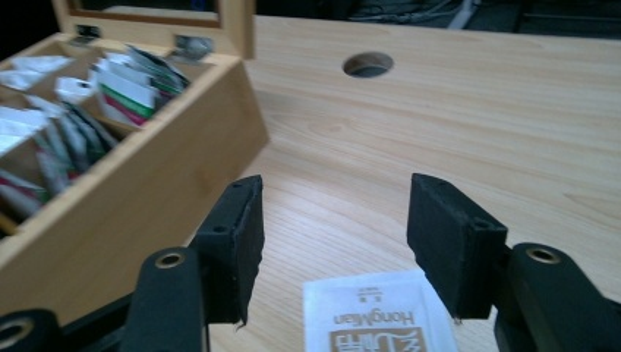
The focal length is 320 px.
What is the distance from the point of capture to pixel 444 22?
167.1 centimetres

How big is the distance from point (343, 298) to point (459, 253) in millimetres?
107

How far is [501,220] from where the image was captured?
7.16 inches

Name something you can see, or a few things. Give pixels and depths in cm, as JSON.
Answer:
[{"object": "white sachet", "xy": [381, 314], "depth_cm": 16.0}]

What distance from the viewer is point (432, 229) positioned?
0.09 metres

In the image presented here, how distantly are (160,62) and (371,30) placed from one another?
0.25 m

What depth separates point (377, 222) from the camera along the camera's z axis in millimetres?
195

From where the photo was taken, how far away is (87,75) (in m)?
0.26

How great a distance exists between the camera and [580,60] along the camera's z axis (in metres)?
0.26

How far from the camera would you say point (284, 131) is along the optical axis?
0.27m

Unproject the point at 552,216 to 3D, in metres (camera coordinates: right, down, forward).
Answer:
(0.137, 0.023, 0.179)

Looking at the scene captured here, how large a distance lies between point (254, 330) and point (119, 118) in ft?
0.49

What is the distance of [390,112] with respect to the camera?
260 millimetres

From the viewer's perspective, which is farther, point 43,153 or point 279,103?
point 279,103

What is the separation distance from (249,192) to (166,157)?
0.11m

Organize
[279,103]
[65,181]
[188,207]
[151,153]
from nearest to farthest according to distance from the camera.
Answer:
[65,181], [151,153], [188,207], [279,103]

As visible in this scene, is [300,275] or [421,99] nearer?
[300,275]

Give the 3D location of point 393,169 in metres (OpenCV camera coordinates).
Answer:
(0.057, -0.004, 0.220)
